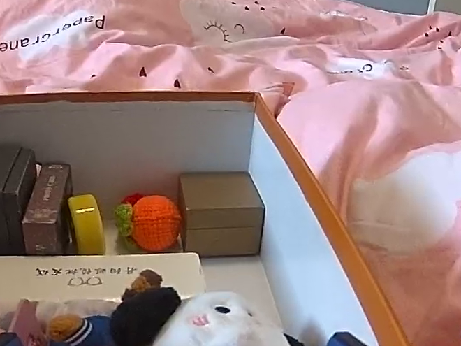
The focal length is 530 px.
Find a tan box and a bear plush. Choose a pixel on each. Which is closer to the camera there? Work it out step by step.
Tan box: at (219, 212), depth ≈ 39.0 cm
Bear plush: at (86, 331), depth ≈ 23.9 cm
Comparison: 23.9 < 39.0
Closer to the camera: bear plush
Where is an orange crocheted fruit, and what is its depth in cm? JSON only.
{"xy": [154, 221], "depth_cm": 39.7}
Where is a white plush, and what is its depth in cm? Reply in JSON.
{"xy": [228, 345], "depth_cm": 22.7}
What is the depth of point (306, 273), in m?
0.288
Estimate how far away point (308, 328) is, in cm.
28.9
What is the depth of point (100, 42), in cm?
74.6
